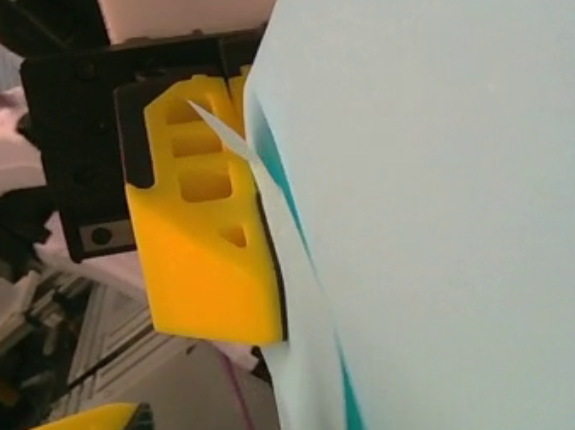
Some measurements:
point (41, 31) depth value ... 22.9 centimeters
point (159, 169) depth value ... 13.6 centimeters
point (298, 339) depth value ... 11.0 centimeters
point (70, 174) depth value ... 18.4 centimeters
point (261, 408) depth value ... 71.6 centimeters
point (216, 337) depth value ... 13.1 centimeters
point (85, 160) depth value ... 18.3 centimeters
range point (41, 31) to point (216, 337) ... 15.1 centimeters
